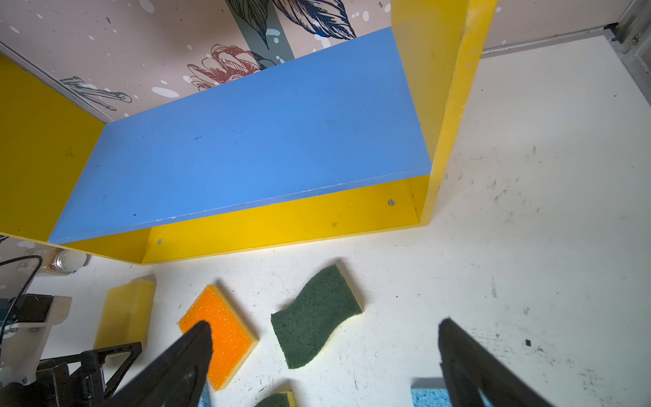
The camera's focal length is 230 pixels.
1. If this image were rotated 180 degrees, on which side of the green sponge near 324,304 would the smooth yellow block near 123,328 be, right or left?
right
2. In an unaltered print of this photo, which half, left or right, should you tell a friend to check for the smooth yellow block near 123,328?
left
